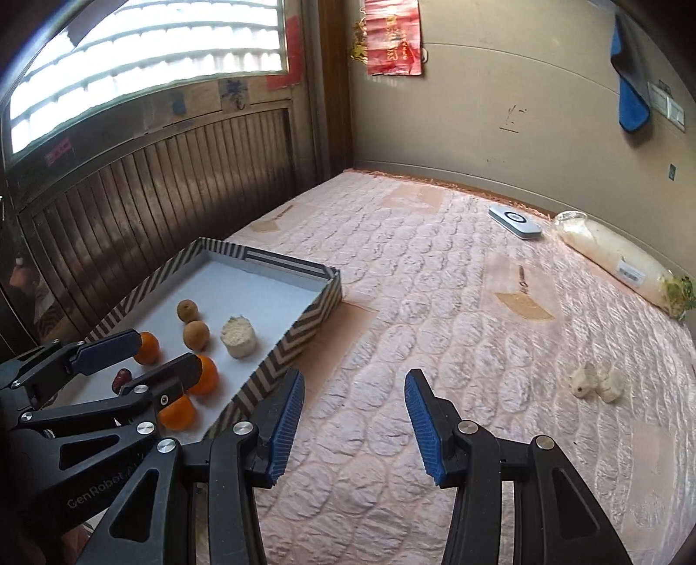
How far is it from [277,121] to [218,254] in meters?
0.428

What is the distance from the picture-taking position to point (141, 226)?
0.334m

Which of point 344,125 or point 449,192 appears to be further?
point 344,125

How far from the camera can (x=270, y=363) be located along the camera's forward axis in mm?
180

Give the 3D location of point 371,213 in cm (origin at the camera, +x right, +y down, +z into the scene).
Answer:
(3.6, -15.6, 41.6)

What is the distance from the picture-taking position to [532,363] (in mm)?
198

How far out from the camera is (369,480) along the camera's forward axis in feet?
0.476

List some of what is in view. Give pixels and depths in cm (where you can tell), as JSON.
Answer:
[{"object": "bagged white vegetable", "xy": [618, 261]}, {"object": "pink quilted bed", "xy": [435, 304], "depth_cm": 25.8}, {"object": "dark slatted wall", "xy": [152, 196], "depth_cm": 33.3}]

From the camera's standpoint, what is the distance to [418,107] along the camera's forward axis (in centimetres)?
57.1

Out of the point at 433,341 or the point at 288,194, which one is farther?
the point at 288,194

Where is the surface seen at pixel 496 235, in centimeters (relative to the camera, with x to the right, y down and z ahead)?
(22.9, -11.5, 36.2)

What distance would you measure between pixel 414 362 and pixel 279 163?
59.3cm

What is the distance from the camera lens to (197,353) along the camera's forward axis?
224 mm

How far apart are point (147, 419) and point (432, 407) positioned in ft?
0.353

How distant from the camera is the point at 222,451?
0.063 m

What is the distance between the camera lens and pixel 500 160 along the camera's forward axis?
1.845ft

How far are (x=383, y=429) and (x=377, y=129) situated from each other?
80.0 cm

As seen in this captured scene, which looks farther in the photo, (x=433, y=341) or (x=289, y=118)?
(x=289, y=118)
